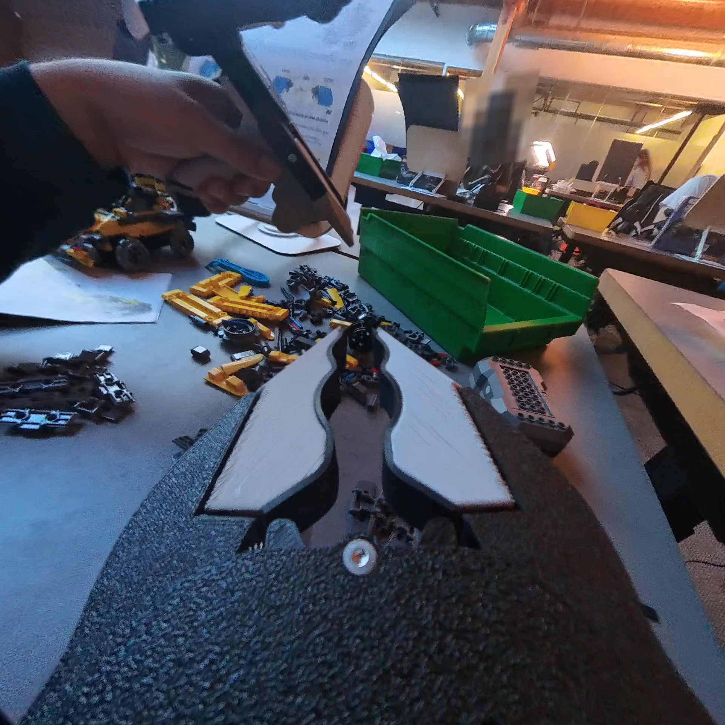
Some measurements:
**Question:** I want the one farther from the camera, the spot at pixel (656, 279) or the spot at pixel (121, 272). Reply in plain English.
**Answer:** The spot at pixel (656, 279) lies farther out.

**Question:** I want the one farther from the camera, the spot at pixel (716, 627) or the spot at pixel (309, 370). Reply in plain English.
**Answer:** The spot at pixel (716, 627) lies farther out.

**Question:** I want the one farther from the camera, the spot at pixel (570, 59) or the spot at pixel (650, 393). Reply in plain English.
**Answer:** The spot at pixel (570, 59) lies farther out.

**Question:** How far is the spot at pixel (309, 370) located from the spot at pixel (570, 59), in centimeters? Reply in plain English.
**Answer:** Best guess: 728.1 centimetres.

